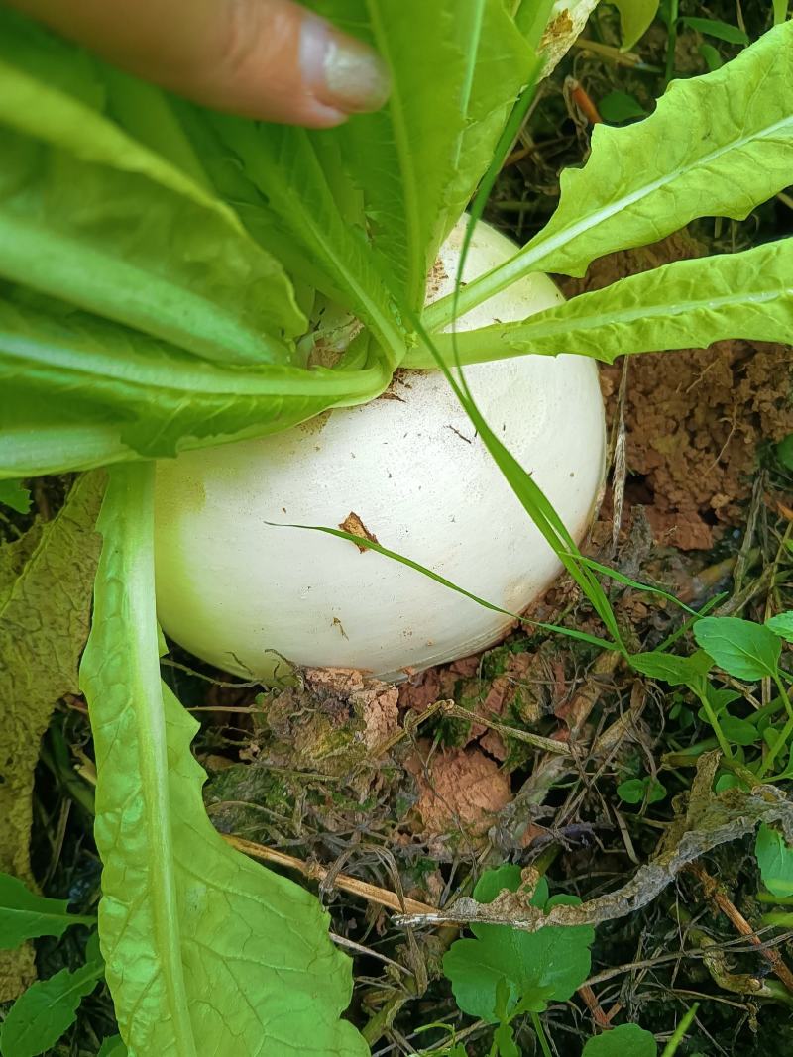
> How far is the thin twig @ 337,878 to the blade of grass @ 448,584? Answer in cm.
9.4 cm
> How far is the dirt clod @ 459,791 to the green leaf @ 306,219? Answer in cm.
15.8 cm
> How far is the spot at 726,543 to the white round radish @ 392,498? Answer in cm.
11.8 cm
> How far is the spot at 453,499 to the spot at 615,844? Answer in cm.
10.6 cm
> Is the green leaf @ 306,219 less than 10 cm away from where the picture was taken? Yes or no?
no
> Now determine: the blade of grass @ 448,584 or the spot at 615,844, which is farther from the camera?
the spot at 615,844
